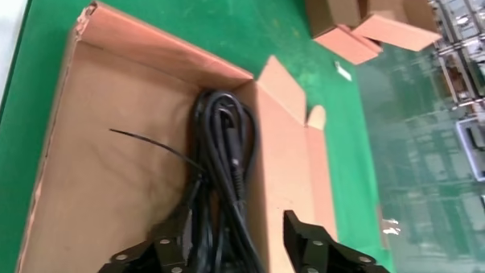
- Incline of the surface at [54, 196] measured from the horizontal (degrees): 4 degrees
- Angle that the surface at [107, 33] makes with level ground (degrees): 87 degrees
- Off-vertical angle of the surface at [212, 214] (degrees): 79 degrees
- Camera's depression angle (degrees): 41 degrees
